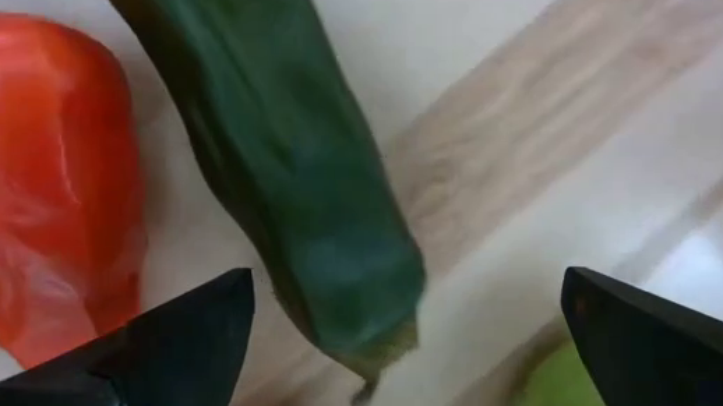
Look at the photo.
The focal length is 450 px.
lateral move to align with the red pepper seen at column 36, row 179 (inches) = left: 2.6
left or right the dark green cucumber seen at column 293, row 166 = left
